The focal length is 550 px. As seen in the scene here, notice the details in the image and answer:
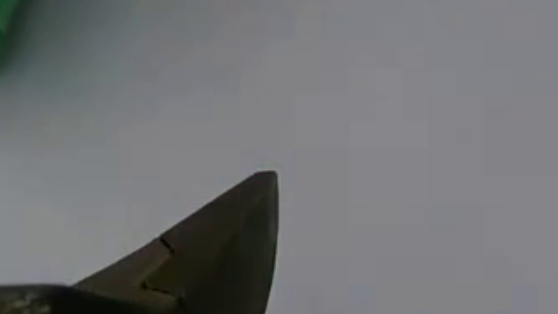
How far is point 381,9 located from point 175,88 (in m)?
0.08

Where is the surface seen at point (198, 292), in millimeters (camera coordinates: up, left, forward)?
(-16, 9, 70)

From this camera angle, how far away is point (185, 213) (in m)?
0.20

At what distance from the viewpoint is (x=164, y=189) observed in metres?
0.20

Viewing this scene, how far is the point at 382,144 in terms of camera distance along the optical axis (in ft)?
0.63

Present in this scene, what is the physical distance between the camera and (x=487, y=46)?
0.619 ft

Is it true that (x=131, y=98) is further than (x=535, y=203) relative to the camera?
Yes

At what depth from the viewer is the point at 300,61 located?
20.0 cm

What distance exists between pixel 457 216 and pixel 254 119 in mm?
80

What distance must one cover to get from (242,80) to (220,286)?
0.441 feet

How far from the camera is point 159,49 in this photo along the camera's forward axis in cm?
21.0

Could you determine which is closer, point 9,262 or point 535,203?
point 535,203

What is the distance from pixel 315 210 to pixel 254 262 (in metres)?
0.11

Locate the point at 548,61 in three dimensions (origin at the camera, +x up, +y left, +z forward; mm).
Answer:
(34, -98, 184)

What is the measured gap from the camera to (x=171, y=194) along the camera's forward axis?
8.02 inches

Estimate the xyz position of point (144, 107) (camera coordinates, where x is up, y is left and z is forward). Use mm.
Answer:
(19, 47, 209)

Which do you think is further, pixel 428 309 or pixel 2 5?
pixel 2 5

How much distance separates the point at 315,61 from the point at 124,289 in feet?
0.48

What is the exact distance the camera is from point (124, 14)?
214 millimetres

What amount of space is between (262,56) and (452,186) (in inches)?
3.26

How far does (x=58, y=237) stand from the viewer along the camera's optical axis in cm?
20.9
